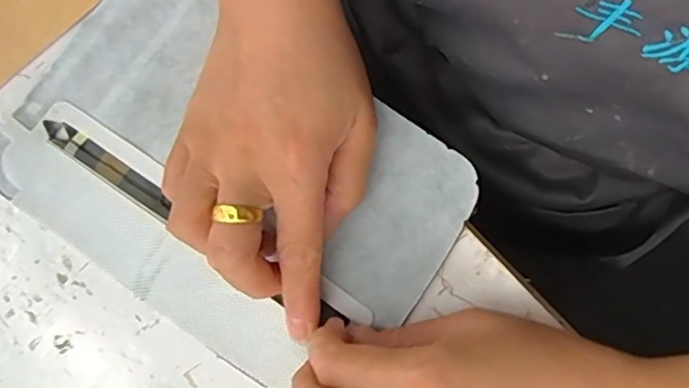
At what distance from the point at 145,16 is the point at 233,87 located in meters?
0.080

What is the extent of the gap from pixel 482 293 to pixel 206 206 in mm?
124

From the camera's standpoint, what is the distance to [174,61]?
28.0 cm

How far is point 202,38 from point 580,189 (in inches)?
9.18

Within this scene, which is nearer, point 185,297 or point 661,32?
point 661,32

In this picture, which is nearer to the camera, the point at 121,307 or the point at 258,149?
the point at 258,149

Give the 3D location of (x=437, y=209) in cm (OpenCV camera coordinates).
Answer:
(4.2, 0.7, 26.2)

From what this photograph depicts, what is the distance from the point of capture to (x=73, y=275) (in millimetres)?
268

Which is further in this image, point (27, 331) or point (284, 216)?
point (27, 331)

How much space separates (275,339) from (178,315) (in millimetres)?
44

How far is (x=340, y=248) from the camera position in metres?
0.264

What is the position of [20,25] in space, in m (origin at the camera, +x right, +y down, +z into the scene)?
(-0.152, -0.080, 0.283)

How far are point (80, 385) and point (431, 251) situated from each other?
16.2 cm

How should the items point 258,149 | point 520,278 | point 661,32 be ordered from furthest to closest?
point 520,278
point 258,149
point 661,32

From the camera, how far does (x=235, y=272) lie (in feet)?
0.737

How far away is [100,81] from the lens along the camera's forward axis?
27.9cm

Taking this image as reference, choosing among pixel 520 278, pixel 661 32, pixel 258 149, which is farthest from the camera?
pixel 520 278

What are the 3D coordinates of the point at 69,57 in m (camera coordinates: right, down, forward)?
(-0.128, -0.064, 0.280)

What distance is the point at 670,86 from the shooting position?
170 millimetres

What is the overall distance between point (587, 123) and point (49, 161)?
23.5cm

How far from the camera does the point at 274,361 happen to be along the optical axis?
0.848ft

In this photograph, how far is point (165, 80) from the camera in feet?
0.915

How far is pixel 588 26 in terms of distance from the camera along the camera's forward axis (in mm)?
165
